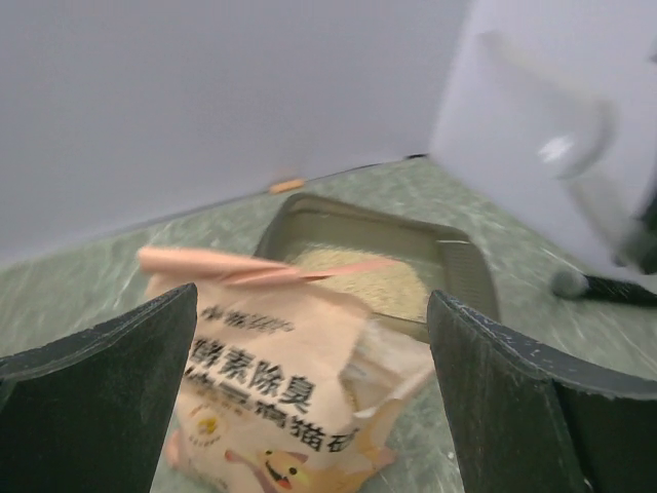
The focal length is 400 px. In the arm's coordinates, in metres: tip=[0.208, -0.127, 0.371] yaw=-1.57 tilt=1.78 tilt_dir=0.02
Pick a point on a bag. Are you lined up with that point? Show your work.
Bag: pixel (298, 385)
Going straight down, the gripper lands: below the image
Offset right in the image ~ -0.001 m
Offset up in the image ~ 0.065 m
Image right, in the arm's axes = (cos(yaw), sin(yaw)) = (cos(-1.57), sin(-1.57)) = (0.001, -1.000)
Image up, in the arm's axes = (-sin(yaw), cos(yaw)) = (1.000, 0.001)
Move = offset right * image right + offset up * image up = -0.001 * (0.001, -1.000) + 0.065 * (1.000, 0.001) = (0.065, 0.001) m
New position = tip + move = (0.208, -0.127) + (0.065, 0.001) = (0.273, -0.126) m
Length of the move = sqrt(0.065**2 + 0.001**2) = 0.065 m
Lined up (within 0.02 m)? 0.065 >= 0.02, so no
